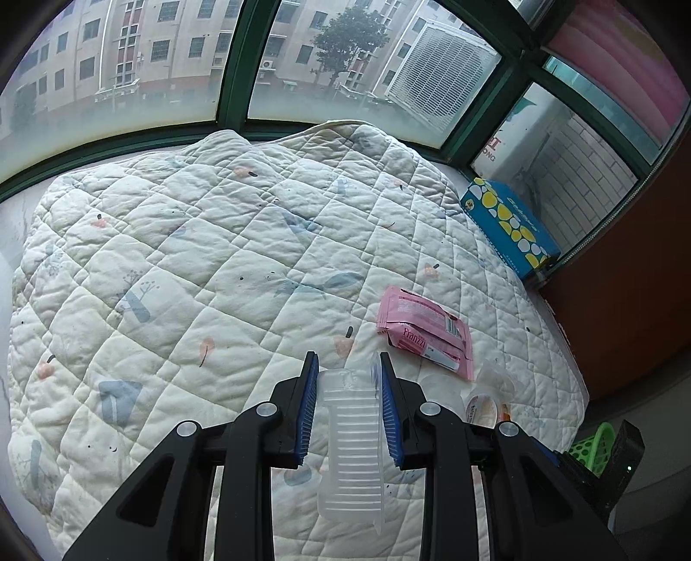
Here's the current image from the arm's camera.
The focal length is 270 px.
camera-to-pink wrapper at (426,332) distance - 26 centimetres.
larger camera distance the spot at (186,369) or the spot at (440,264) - The spot at (440,264).
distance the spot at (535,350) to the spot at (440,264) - 23 centimetres.
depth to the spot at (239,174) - 31 centimetres.
